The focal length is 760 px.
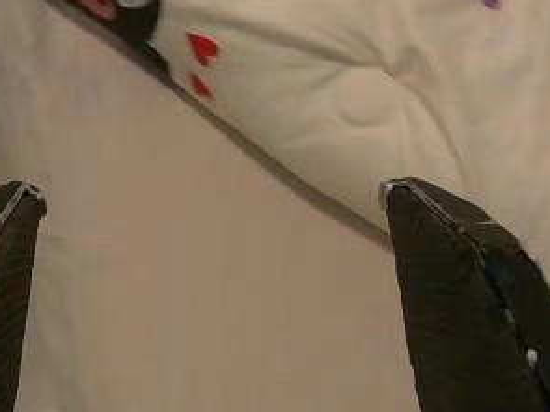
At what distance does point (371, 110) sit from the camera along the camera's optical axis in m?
0.446

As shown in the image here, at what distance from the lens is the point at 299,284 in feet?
1.600

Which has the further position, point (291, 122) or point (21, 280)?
point (291, 122)

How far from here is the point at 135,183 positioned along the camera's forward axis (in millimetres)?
510

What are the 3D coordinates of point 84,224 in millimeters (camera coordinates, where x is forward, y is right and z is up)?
(496, -125, -13)

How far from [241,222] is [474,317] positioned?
41.5 cm

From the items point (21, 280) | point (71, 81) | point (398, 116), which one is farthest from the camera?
point (71, 81)

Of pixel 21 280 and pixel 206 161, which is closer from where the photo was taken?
pixel 21 280

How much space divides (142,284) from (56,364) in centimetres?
7.2

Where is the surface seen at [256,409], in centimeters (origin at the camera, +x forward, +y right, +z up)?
(45.7, -1.2, -11.6)

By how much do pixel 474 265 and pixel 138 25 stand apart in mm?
428

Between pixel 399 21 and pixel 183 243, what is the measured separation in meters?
0.190

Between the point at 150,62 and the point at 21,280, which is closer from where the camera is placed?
the point at 21,280

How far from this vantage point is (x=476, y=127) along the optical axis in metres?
0.423

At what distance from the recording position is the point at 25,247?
0.327ft

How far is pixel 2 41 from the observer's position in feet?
1.843

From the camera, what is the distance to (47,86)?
1.758 feet

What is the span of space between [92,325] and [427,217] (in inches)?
15.70

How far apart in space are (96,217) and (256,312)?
0.397 feet

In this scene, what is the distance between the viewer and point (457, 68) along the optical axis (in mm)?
432

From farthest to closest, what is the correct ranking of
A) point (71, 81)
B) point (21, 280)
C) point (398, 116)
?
point (71, 81) → point (398, 116) → point (21, 280)

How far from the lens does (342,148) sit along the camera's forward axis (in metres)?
0.454

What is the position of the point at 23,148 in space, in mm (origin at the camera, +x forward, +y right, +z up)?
(531, -180, 41)
